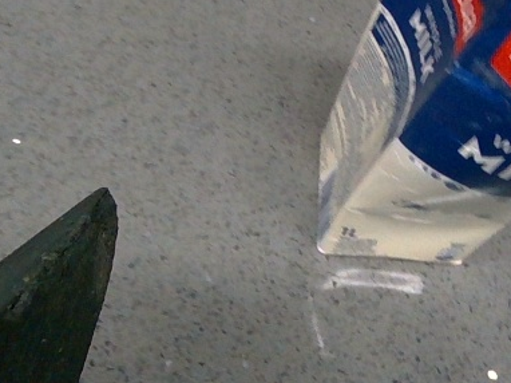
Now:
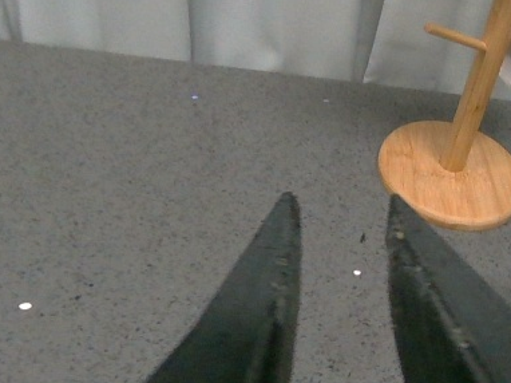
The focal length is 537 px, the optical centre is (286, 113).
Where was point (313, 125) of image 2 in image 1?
out of view
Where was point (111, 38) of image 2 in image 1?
out of view
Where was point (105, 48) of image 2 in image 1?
out of view
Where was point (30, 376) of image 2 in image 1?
out of view
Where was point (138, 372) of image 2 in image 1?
[67, 106]
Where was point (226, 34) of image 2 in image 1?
out of view
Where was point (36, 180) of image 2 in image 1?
out of view
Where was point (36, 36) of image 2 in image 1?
out of view
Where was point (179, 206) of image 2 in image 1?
out of view
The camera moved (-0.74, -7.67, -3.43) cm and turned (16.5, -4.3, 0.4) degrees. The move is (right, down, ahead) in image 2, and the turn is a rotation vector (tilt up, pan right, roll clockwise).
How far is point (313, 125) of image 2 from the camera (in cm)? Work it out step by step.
In image 1: out of view, so can't triangulate
Estimated depth ≈ 53.3 cm
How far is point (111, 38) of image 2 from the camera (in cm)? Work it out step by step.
In image 1: out of view, so can't triangulate
Estimated depth ≈ 60.3 cm
